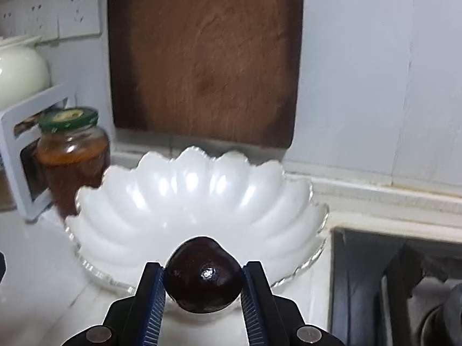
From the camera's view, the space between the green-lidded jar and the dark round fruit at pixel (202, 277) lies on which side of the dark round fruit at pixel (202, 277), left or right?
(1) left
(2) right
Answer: (1)
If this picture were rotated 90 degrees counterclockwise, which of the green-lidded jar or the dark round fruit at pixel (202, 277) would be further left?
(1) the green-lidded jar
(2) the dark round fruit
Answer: (1)
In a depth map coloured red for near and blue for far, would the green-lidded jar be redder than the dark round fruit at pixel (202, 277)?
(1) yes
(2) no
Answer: (2)
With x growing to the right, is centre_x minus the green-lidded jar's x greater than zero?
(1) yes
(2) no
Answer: (1)
